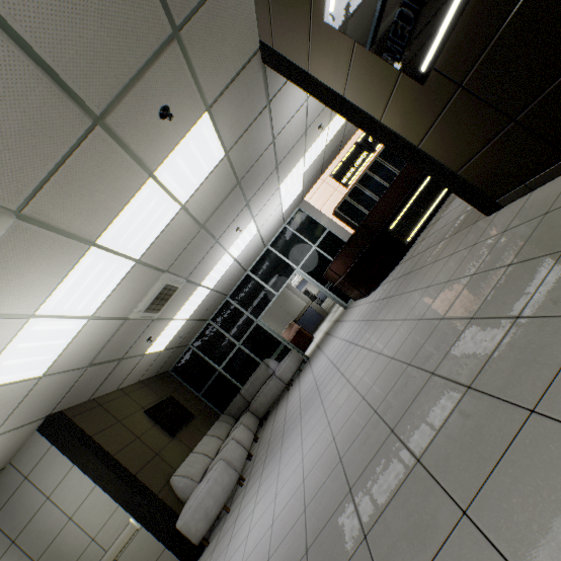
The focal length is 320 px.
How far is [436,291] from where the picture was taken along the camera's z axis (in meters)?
3.48

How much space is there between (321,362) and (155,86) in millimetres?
6080

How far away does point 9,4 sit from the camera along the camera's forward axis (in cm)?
181

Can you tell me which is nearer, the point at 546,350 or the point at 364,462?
the point at 546,350

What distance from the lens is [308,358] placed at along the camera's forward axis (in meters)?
10.2

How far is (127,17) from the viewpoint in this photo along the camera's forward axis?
7.76 feet

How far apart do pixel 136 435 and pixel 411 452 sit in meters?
6.15

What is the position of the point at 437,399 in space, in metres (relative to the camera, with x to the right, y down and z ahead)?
(1.00, 0.75, 2.02)

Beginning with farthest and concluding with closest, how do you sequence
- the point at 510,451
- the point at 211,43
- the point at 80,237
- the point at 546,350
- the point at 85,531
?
the point at 85,531, the point at 80,237, the point at 211,43, the point at 546,350, the point at 510,451

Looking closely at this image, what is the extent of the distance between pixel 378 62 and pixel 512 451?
314 centimetres

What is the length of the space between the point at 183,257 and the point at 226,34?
3.49 metres

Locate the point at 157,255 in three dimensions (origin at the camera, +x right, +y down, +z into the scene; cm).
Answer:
(-187, -38, 498)

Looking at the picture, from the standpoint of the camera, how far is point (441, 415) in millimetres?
1880

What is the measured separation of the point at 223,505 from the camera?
528cm

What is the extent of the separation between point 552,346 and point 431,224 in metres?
5.75

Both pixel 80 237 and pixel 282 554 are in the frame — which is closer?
pixel 282 554

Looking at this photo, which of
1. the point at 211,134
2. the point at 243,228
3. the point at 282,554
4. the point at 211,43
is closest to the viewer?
the point at 282,554

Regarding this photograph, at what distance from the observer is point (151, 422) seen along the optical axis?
7184 mm

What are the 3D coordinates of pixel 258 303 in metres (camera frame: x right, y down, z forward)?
(-0.70, 0.74, 10.50)

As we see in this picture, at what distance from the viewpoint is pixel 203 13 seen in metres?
2.87

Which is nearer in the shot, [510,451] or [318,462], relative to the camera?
[510,451]

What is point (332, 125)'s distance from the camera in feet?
26.9

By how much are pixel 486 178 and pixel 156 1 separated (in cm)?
329
